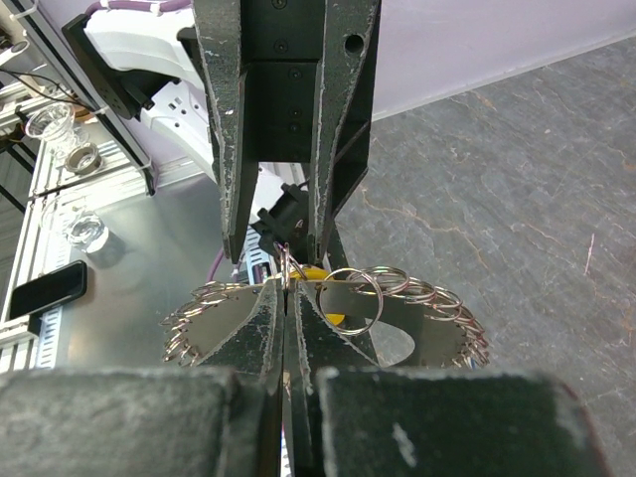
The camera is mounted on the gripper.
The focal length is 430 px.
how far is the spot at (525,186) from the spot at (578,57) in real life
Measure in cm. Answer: 31.8 cm
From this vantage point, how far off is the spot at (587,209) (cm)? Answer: 62.9 cm
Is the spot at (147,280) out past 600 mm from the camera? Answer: yep
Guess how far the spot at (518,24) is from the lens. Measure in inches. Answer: 31.2 in
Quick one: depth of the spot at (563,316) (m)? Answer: 0.554 m
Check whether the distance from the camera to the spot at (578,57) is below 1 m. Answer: yep
